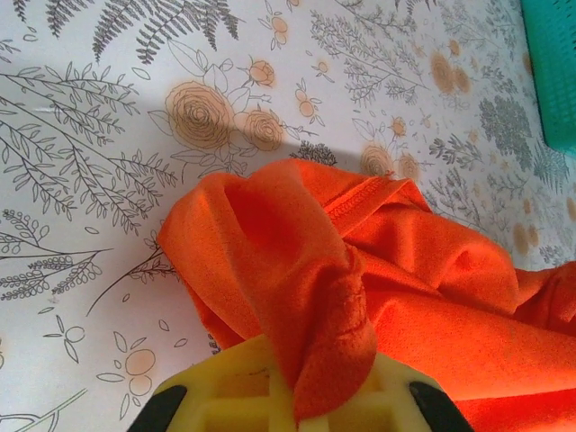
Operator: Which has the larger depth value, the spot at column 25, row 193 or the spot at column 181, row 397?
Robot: the spot at column 25, row 193
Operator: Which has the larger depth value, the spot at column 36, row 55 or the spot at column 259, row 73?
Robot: the spot at column 259, row 73
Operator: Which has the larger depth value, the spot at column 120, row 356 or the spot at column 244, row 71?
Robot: the spot at column 244, row 71
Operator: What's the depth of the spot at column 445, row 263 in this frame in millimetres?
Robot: approx. 205 millimetres
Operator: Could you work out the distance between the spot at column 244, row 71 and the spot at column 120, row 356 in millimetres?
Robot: approx. 172 millimetres
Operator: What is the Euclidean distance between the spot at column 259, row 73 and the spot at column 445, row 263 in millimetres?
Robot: approx. 164 millimetres
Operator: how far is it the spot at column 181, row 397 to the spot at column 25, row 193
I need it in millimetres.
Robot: approx. 129 millimetres
